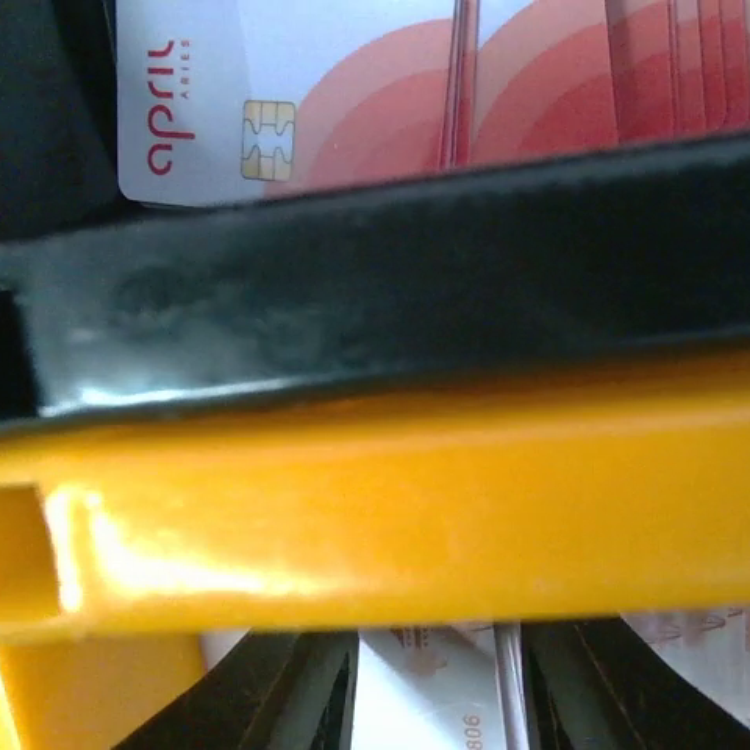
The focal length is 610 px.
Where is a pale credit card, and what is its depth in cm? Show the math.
Location: (250, 100)
Opposite edges: (119, 103), (446, 103)
Apparent size = 446 − 119 = 327 px
Actual size ≈ 5.2 cm
Distance from the camera = focal length × actual size ÷ apparent size = 610 × 5.2 ÷ 327 = 9.7 cm
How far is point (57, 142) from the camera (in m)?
0.090
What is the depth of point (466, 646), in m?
0.108
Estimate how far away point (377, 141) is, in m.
0.091
